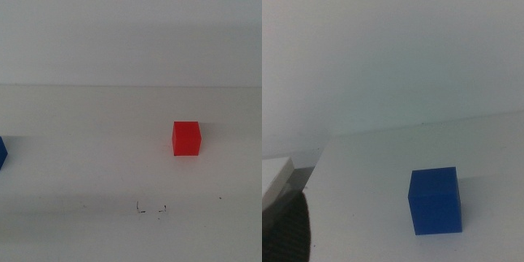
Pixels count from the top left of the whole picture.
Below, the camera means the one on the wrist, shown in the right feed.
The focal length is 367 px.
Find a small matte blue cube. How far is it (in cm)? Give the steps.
Position in the image: (436, 200)
Edges: (431, 168), (437, 234)
Apparent span = √((437 - 431)² + (234 - 168)²) = 66 px
Real span ≈ 7.0 cm
Depth = focal length · real span / apparent span = 367 · 7.0 / 66 = 38.9 cm
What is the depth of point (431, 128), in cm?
62.8
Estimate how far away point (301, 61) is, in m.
0.61
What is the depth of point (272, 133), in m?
0.67
